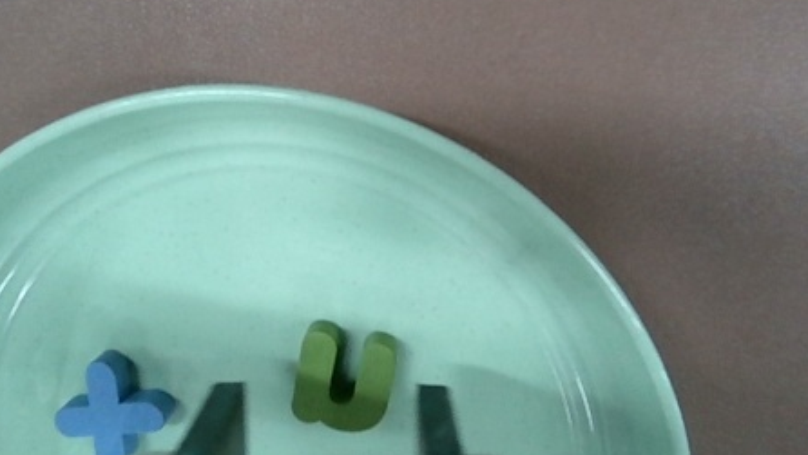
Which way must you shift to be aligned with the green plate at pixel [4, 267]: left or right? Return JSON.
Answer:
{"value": "left"}
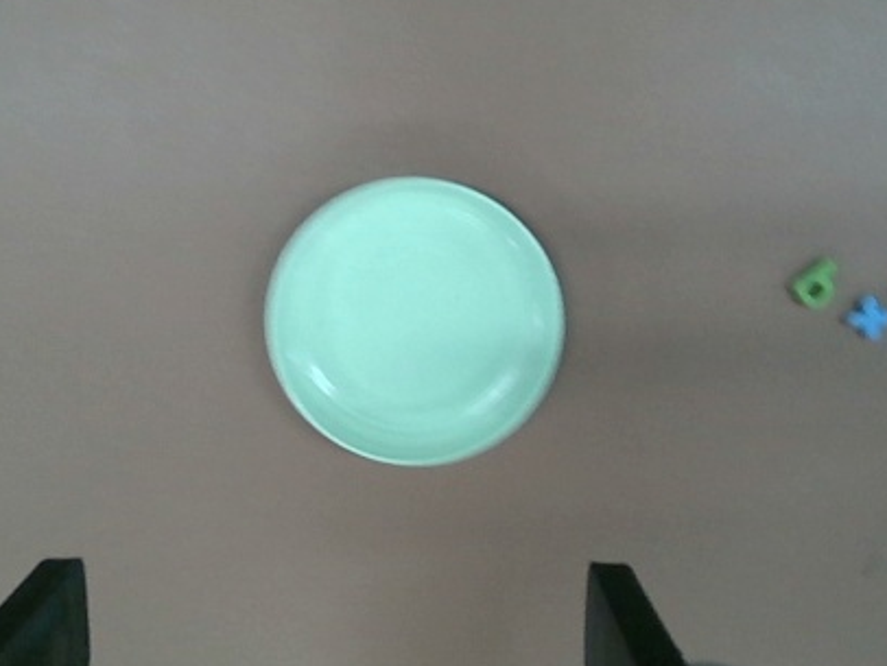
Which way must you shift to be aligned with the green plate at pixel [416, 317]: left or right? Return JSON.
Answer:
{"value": "right"}
